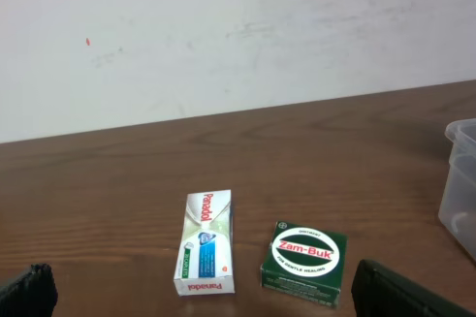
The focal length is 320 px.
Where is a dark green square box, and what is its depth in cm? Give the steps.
Pixel: (303, 263)
Opposite edges: (266, 253), (342, 272)
Span in the image = √((342 - 266)² + (272 - 253)²) = 78 px
Actual span ≈ 6.2 cm
Distance = focal length × actual span / span in the image = 320 × 6.2 / 78 = 25.4 cm
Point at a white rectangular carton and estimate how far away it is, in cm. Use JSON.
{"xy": [206, 242], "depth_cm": 29.0}
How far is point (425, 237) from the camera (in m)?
0.295
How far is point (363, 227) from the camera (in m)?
0.317
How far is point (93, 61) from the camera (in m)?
0.564
